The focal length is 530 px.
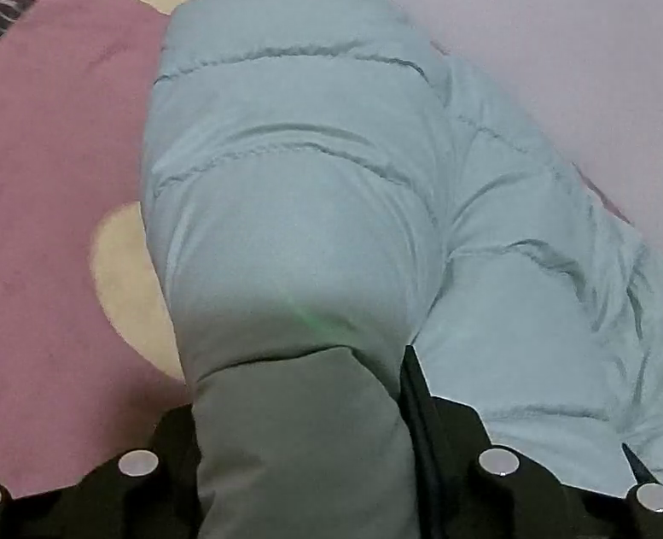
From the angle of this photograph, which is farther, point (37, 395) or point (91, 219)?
point (91, 219)

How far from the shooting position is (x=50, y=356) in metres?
0.173

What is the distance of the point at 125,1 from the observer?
316 mm

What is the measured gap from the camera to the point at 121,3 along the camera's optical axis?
312mm

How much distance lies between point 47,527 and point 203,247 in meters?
0.058

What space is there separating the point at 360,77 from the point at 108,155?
0.149 meters

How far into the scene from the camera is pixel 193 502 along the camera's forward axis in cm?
7.1

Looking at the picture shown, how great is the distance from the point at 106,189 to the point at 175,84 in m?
0.115

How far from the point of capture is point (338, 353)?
0.087m

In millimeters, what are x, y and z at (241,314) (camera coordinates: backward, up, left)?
(-89, -8, 15)

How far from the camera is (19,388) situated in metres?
0.158

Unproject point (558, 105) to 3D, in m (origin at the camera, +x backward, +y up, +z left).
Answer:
(-0.747, 0.251, -0.355)

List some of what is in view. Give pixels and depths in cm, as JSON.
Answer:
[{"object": "pale blue puffer jacket", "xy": [322, 196], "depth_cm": 11.3}]

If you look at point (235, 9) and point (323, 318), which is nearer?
point (323, 318)

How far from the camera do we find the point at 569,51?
2.231ft

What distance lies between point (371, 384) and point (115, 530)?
4.6cm

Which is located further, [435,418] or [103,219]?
[103,219]

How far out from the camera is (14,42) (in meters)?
0.236
